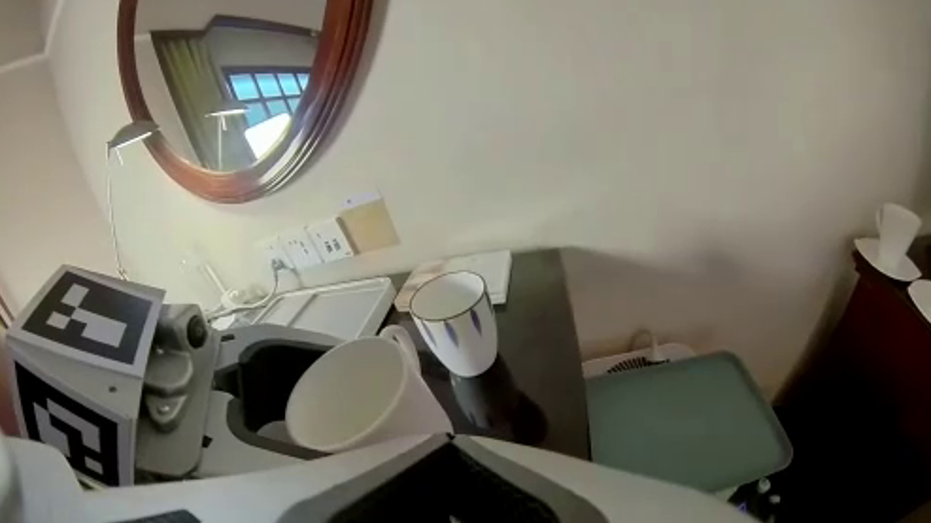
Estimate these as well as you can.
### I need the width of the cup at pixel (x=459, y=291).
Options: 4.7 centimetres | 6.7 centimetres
6.7 centimetres

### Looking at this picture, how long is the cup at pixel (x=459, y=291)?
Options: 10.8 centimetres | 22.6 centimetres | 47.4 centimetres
10.8 centimetres

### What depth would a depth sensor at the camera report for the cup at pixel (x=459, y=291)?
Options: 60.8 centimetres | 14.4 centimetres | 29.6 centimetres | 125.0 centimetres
29.6 centimetres

